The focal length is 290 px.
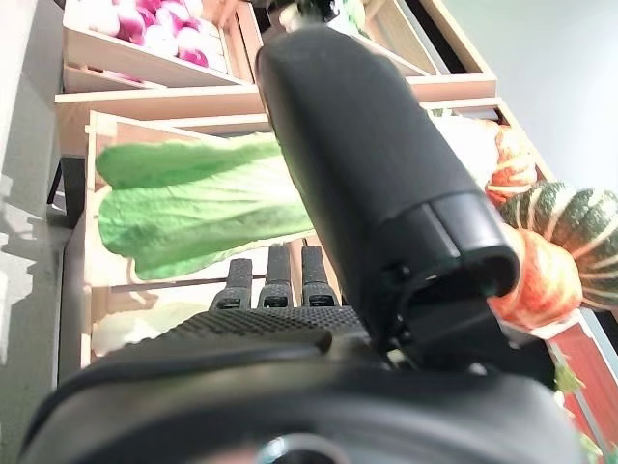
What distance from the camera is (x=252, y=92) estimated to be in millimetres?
550

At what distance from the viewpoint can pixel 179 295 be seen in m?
0.47

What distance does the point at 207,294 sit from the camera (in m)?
0.50

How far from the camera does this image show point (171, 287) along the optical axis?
47.5 cm

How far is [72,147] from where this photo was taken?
20.63 inches

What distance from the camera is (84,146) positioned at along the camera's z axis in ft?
1.73

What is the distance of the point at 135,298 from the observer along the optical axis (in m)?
0.44

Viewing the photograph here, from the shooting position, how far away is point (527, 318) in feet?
1.27
